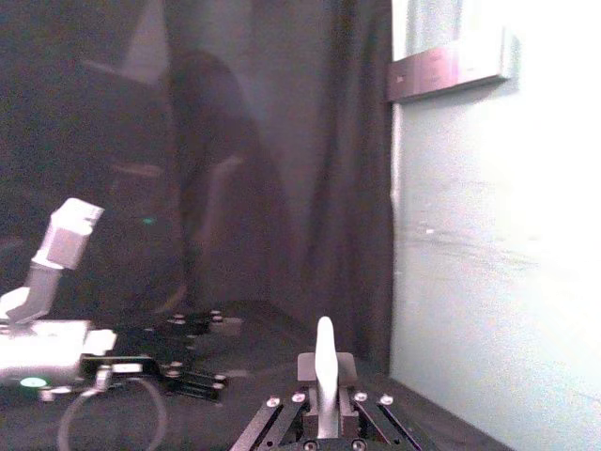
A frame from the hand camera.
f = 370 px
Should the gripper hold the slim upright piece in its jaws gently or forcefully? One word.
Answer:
Gently
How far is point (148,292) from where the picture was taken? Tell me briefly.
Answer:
80.6 centimetres.
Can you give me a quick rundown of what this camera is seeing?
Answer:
A gripper at the bottom centre points into a dim workspace with a dark surface and dark drapes behind it. Another robot arm with a pale body and black gripper reaches in from the left. A pale, brightly lit panel closes off the right side.
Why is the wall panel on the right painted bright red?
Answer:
It isn't red; the panel on the right is white or pale grey.
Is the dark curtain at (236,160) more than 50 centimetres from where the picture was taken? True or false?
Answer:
True.
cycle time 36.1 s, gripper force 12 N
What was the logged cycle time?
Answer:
36.1 s
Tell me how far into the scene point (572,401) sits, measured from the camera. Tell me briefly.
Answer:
About 61.7 centimetres.
